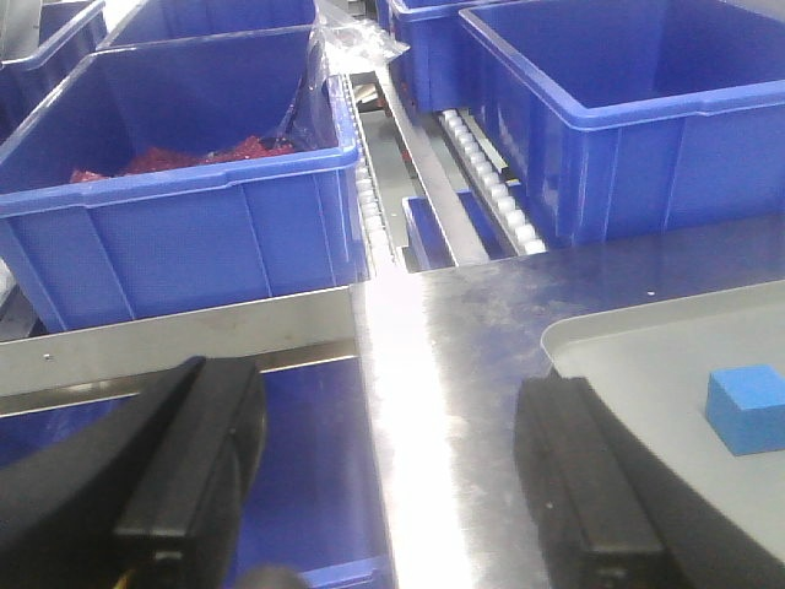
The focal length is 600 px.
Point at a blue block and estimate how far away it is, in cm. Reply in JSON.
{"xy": [745, 405], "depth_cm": 34.2}
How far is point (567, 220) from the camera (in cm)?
63.2
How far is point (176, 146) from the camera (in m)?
0.959
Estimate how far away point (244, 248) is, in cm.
57.8
